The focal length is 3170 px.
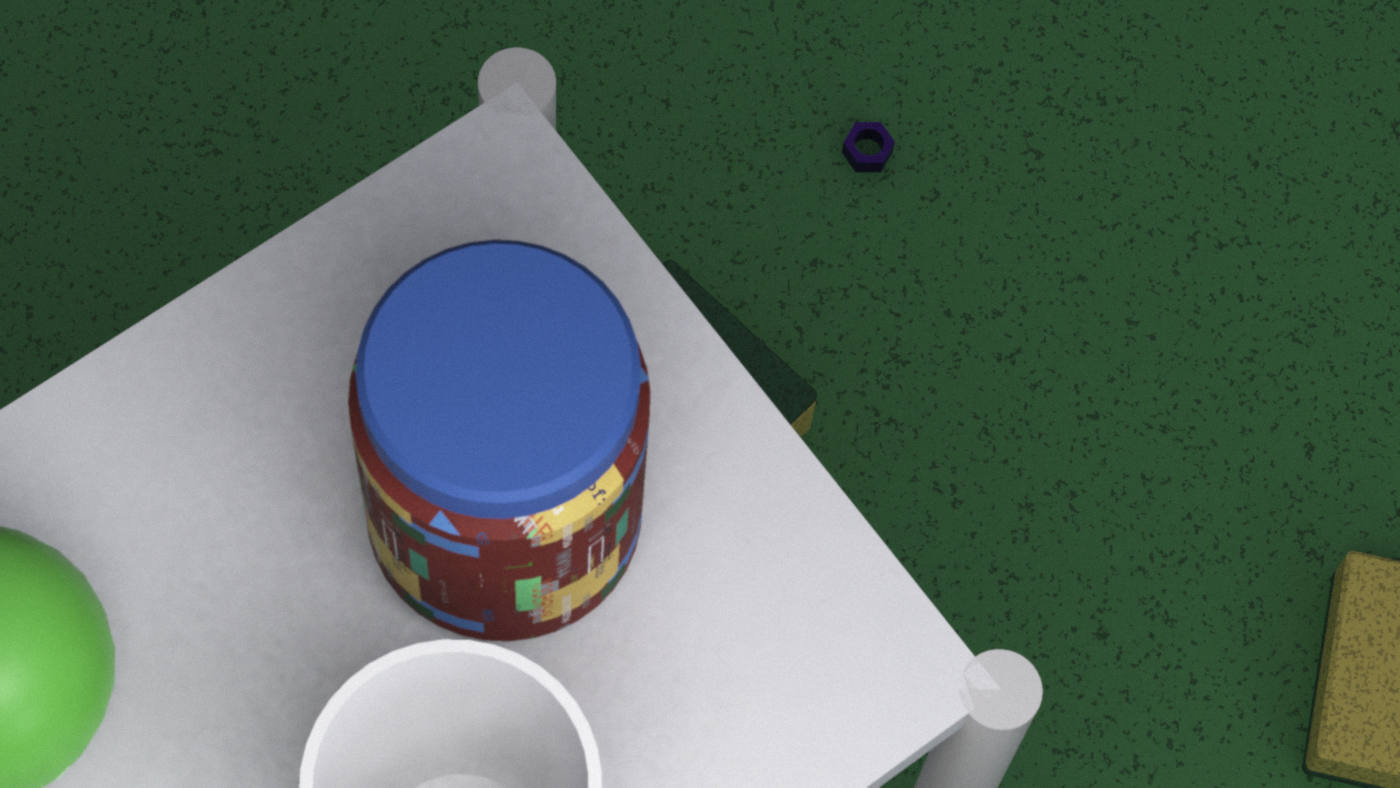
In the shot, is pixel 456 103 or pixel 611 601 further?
pixel 456 103

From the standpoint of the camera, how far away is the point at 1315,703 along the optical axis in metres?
1.274

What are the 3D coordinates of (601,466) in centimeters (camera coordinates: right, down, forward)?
(-2.3, 1.7, 73.4)

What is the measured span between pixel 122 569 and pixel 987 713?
8.97 inches

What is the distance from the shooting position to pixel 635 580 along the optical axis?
830 mm

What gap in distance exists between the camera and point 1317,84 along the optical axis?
138.8cm

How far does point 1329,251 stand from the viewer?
53.47 inches

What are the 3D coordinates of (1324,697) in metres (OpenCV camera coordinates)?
(0.248, 0.120, 1.256)

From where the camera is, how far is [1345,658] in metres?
1.261

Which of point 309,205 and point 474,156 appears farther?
point 309,205

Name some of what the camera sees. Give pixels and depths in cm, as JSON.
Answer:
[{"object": "jar", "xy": [501, 438], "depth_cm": 73.0}]

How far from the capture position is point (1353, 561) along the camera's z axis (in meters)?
1.276

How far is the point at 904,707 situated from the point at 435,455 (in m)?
0.161

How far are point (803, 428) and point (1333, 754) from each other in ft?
0.819

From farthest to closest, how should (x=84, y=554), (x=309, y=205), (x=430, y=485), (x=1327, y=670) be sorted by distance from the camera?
1. (x=309, y=205)
2. (x=1327, y=670)
3. (x=84, y=554)
4. (x=430, y=485)

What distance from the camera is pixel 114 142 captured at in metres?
1.352

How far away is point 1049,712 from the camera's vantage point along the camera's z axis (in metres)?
1.277

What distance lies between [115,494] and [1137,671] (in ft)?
1.861
